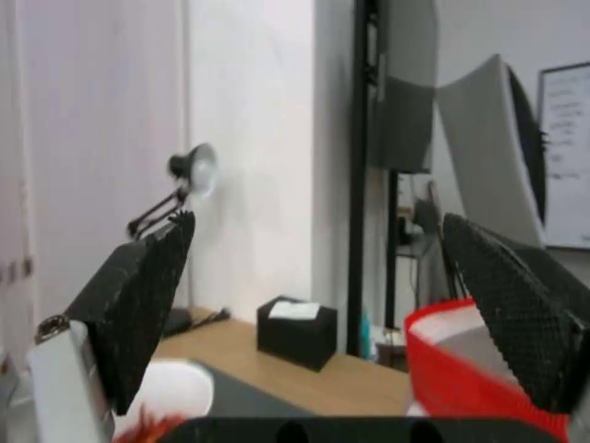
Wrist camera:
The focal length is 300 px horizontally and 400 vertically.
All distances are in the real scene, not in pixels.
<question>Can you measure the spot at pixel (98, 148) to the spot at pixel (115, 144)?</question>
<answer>Around 2.3 inches.</answer>
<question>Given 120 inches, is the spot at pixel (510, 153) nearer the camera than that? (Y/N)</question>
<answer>Y.</answer>
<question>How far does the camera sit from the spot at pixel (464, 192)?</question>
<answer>Around 70.1 inches.</answer>
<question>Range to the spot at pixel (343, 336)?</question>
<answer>Around 41.9 inches.</answer>
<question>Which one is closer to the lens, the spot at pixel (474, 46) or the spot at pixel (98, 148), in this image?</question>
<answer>The spot at pixel (98, 148).</answer>
